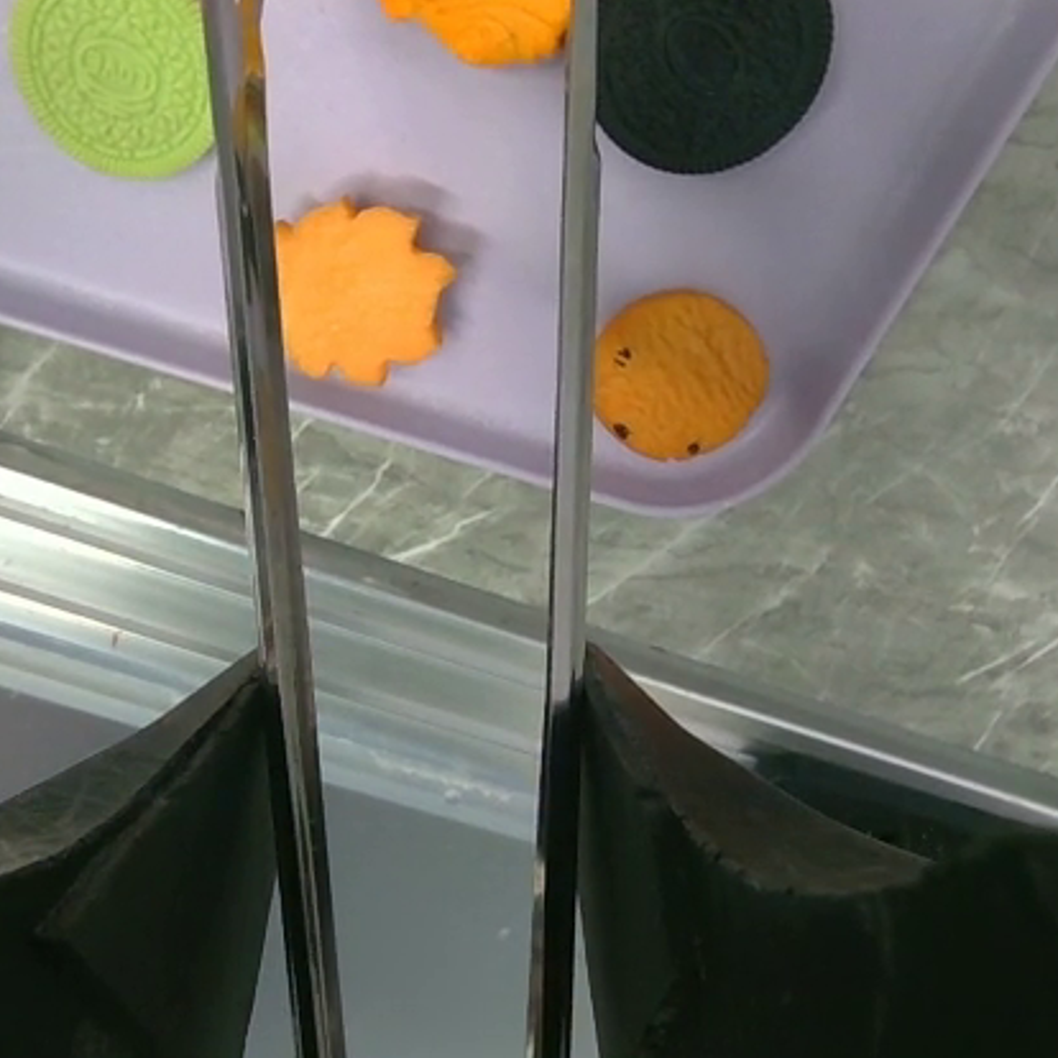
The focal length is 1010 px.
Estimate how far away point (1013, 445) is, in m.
0.248
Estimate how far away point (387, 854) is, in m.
0.368
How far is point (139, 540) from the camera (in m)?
0.287
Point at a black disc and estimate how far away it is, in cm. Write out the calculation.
Pixel: (716, 19)
Endpoints: (599, 52), (829, 52)
Size in pixels = 829 − 599 = 230 px
Real size ≈ 4.2 cm
Depth = focal length × real size / size in pixels = 1010 × 4.2 / 230 = 18.4 cm
